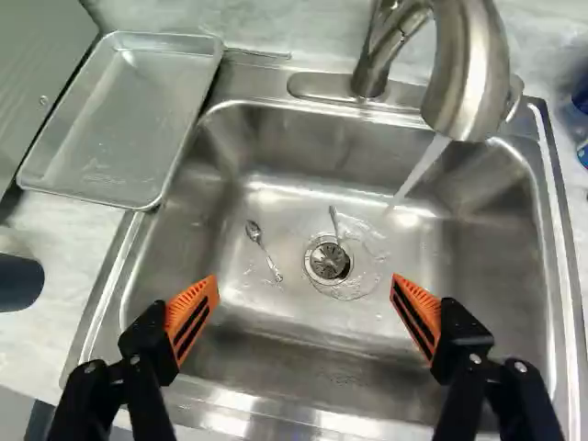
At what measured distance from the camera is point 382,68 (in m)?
0.29

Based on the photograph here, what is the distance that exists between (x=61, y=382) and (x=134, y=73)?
1.588ft

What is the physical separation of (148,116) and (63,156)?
5.67 inches

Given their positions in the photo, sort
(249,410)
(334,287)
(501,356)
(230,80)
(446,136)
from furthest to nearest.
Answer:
(334,287) > (230,80) > (501,356) > (249,410) > (446,136)

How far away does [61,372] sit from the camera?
0.26 metres

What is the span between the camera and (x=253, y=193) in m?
0.52

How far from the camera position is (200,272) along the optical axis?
1.423ft

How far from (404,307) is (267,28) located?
1.516 feet

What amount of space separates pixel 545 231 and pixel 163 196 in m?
0.52

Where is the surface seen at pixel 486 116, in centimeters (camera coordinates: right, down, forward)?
(11.7, -7.2, 13.6)

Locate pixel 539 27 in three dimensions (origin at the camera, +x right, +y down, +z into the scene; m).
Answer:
(0.343, -0.292, 0.289)

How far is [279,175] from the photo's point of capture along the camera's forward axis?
1.676 feet

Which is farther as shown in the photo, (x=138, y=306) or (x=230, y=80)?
(x=230, y=80)

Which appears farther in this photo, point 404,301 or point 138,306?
point 138,306

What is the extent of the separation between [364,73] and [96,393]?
40.7cm

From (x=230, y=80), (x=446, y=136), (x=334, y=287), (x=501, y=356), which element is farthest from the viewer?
(x=334, y=287)

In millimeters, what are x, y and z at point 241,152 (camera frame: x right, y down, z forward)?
(-127, -159, 455)

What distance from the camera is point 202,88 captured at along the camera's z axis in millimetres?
364

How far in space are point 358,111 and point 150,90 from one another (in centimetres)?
35.6

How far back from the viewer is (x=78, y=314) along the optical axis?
27.3cm

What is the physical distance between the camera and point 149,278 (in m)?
0.31

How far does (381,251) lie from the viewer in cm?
49.8

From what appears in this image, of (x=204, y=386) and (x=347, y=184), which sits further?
(x=347, y=184)
